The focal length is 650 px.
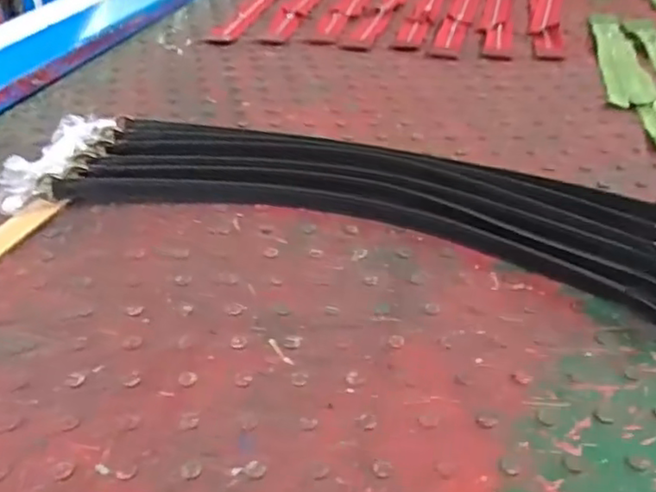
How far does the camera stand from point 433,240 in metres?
0.475

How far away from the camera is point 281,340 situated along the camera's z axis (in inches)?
15.21

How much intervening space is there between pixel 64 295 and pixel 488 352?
272 millimetres

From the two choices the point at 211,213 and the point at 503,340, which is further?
the point at 211,213

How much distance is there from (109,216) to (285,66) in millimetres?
331

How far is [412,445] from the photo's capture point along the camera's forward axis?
0.328 m

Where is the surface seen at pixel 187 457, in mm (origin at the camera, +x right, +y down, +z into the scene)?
(-70, 105, 318)

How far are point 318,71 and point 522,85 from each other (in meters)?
0.224

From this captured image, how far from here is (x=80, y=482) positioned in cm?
30.8

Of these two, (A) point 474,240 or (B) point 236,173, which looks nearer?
(A) point 474,240

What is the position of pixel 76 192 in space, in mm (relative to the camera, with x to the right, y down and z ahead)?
(-191, -40, 487)

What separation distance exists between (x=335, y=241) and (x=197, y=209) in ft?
0.373

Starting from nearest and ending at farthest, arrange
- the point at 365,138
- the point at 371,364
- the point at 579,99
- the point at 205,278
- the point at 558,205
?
the point at 371,364 < the point at 205,278 < the point at 558,205 < the point at 365,138 < the point at 579,99

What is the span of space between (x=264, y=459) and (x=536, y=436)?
0.460 ft

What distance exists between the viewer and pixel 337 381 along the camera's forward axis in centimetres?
36.1

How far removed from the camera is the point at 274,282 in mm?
431

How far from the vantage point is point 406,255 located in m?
0.456

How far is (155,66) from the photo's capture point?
0.745 m

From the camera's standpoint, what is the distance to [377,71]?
736mm

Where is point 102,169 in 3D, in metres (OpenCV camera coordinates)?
(-0.181, -0.061, 0.516)

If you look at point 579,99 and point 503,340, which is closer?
point 503,340

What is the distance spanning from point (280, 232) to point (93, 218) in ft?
0.471

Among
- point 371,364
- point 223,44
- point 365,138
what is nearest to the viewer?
point 371,364
